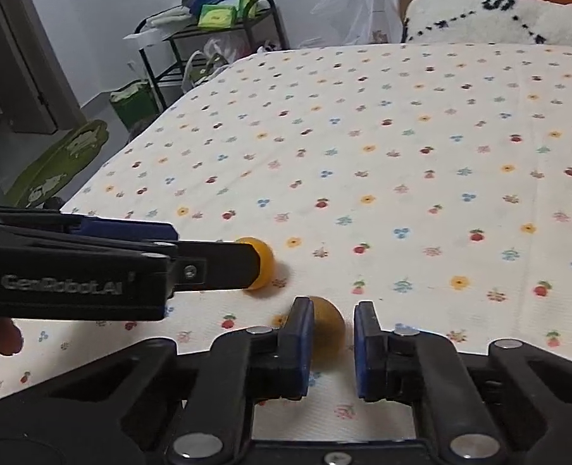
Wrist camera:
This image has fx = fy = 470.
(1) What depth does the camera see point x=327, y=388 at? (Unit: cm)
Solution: Roughly 17.8cm.
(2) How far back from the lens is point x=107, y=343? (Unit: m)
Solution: Around 0.228m.
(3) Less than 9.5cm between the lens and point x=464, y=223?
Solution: no
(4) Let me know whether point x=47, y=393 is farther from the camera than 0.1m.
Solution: no
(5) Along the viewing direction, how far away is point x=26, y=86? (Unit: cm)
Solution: The camera is 245.0cm from point x=26, y=86.
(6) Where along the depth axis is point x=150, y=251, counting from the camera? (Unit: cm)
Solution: Looks like 14.5cm.
